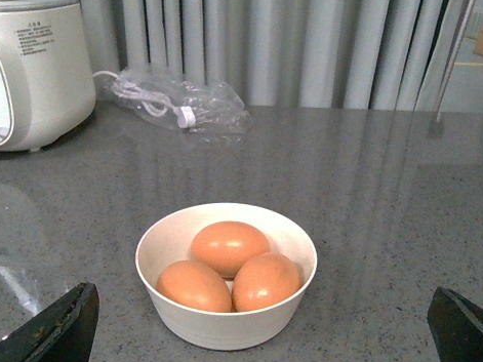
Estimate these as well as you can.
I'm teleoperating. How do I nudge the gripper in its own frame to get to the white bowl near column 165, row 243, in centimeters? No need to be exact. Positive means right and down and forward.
(-5, 10, 17)

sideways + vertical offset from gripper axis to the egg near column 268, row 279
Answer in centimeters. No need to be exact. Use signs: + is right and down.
(2, 10)

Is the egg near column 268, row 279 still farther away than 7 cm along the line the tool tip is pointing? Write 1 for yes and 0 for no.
1

